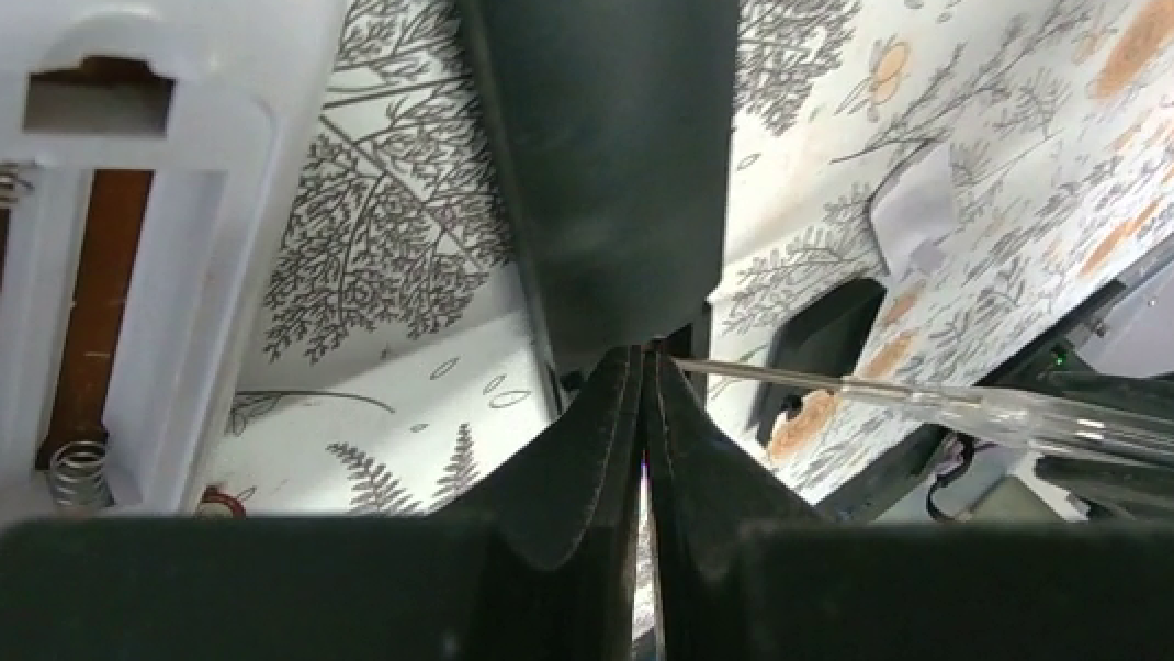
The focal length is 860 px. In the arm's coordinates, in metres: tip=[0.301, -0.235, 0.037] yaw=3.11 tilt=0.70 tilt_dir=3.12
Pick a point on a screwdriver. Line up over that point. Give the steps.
Screwdriver: at (1021, 420)
Going straight down, the gripper lands at: (612, 339)
Gap right in the picture ≈ 0.070 m
Gap up in the picture ≈ -0.037 m
Picture right, in the arm's axes = (cos(yaw), sin(yaw)) = (cos(3.11), sin(3.11)) = (-1.000, 0.032)
Picture up, in the arm's axes = (-sin(yaw), cos(yaw)) = (-0.032, -1.000)
Move = gap right × picture right + gap up × picture up = 0.070 × (-1.000, 0.032) + (-0.037) × (-0.032, -1.000) = (-0.069, 0.039) m
Target = tip + move = (0.301, -0.235) + (-0.069, 0.039) = (0.232, -0.196) m
Distance to move = √((-0.069)² + 0.039²) = 0.079 m
Already lined up (within 0.02 m)? 0.079 ≥ 0.02, so no
